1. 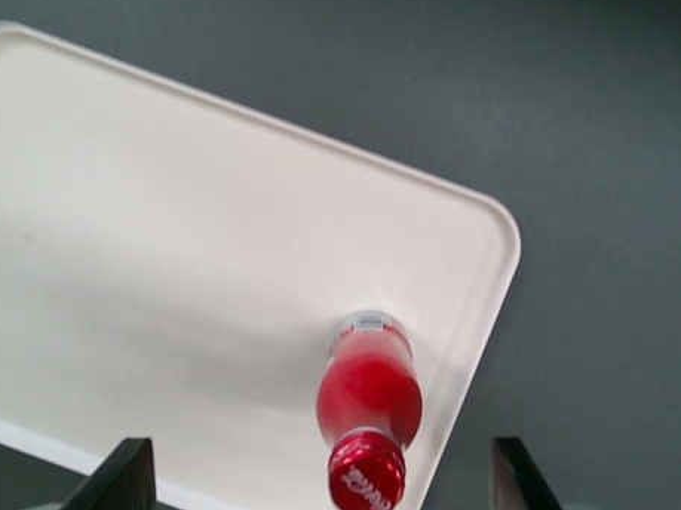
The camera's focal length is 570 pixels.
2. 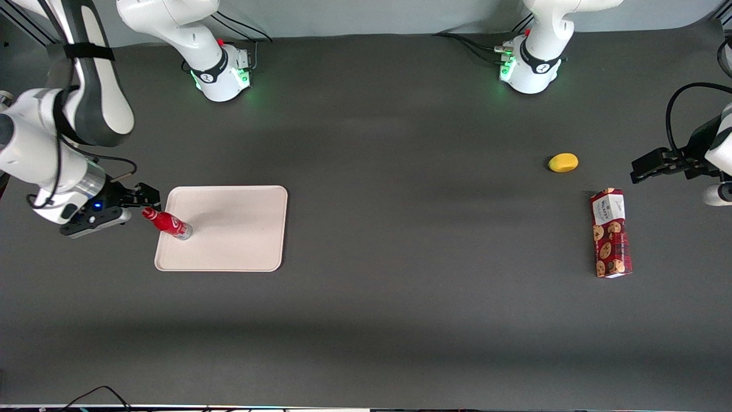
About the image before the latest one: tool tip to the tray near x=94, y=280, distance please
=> 27.0 cm
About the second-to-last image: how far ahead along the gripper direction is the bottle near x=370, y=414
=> 7.3 cm
